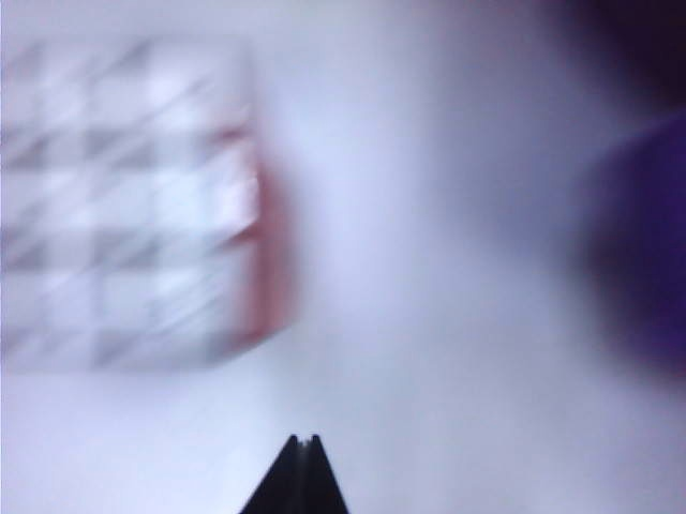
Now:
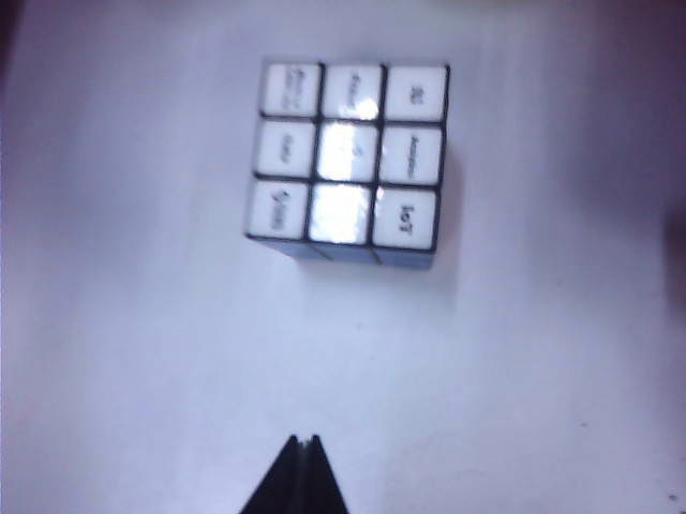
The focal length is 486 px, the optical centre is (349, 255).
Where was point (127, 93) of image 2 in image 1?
out of view
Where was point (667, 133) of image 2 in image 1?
[550, 146]
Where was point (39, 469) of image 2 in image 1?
out of view
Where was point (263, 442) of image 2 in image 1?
out of view
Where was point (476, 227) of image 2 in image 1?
[328, 283]
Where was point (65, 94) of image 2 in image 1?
out of view
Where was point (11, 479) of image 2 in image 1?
out of view
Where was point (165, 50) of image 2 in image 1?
out of view
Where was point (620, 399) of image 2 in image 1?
[522, 494]
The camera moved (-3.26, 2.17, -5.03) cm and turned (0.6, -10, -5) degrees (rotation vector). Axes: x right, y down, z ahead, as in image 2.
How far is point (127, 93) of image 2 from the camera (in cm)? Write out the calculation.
Same point in image 1: out of view, so can't triangulate
Estimated depth ≈ 22.4 cm
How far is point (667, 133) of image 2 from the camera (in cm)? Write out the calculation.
Same point in image 1: (550, 146)
Lens distortion: small
With the camera's turn undone = (550, 146) rotated by (-0.6, 10, 5) degrees = (667, 165)
Parallax in y = 165 − 133 = 32 px
Pixels from centre = 165 − 255 = -90 px
Depth = (focal length × move down − pixels from centre × move ahead) / parallax = (486 × 2.17 − (-90) × (-5.03)) / 32 = (1054.62 − 452.7) / 32 = 601.92 / 32 = 18.8 cm
